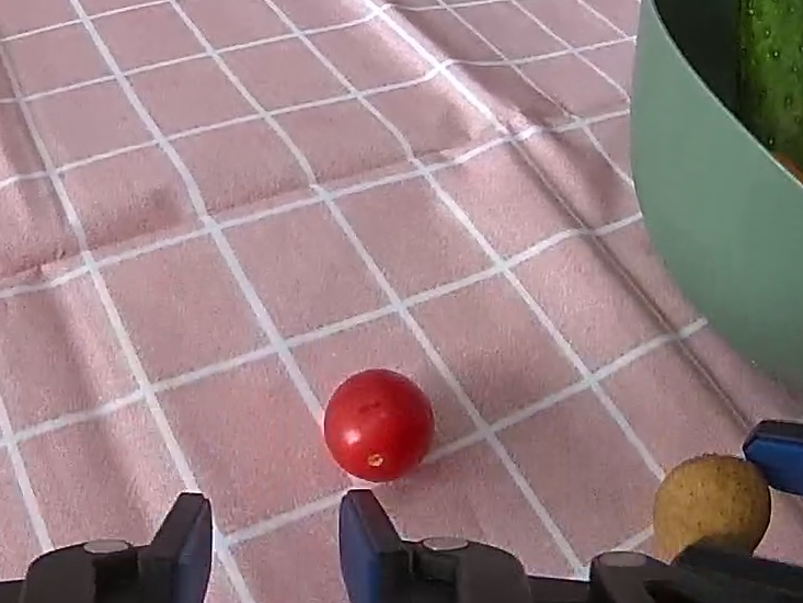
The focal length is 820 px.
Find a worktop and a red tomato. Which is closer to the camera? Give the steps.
Worktop: at (58, 111), depth ~ 28.4 cm
Red tomato: at (378, 424), depth ~ 18.7 cm
Depths: 18.7 < 28.4
Closer: red tomato
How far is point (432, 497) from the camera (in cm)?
20.0
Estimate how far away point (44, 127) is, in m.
0.28
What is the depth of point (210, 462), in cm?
20.2
